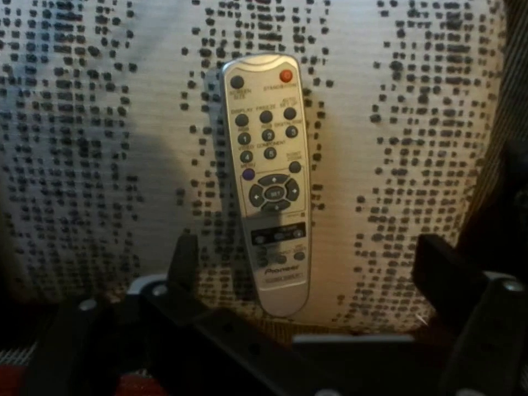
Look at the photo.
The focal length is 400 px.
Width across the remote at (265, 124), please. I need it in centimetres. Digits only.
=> 4.6
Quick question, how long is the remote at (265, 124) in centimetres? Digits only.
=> 17.6
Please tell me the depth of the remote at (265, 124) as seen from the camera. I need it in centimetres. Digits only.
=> 24.3
